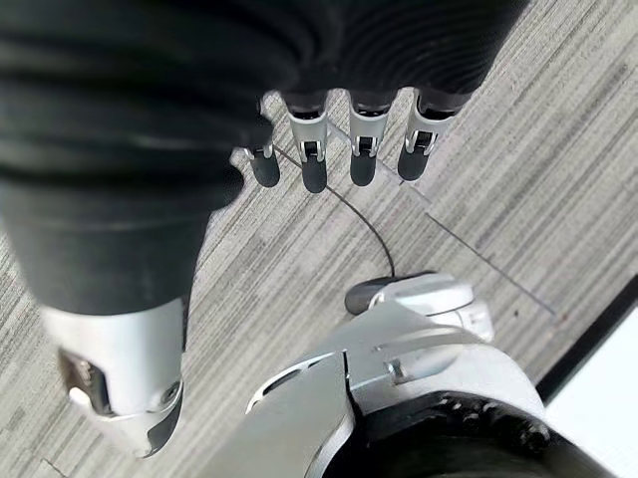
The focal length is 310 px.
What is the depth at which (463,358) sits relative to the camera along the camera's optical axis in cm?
13.9

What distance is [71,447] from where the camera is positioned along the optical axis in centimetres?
69.5

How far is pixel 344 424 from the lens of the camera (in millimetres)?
102

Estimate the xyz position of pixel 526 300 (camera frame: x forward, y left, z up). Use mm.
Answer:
(576, -407, -85)

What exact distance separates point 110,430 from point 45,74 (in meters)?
0.087

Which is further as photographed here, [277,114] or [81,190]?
[277,114]

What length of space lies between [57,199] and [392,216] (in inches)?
22.44

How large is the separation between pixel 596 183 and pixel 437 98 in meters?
0.647

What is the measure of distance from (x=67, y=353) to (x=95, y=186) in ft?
0.128

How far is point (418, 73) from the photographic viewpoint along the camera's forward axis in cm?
8.1

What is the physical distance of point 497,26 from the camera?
71 millimetres

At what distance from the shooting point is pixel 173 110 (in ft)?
0.147

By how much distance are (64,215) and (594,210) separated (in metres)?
0.751

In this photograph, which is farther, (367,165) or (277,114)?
(277,114)

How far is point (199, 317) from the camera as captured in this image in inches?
24.87

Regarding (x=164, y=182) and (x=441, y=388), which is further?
(x=441, y=388)

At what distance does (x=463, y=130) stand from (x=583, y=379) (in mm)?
476

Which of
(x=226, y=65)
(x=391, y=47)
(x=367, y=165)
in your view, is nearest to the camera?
(x=226, y=65)

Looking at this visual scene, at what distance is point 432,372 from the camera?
131 millimetres

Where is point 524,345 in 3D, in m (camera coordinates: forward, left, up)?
(0.581, -0.407, -0.168)

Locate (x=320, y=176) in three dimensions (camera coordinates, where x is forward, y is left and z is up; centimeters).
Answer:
(19.9, -1.1, 4.9)

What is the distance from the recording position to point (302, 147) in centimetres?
17.2

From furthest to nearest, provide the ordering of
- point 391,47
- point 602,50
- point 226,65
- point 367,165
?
point 602,50 → point 367,165 → point 391,47 → point 226,65
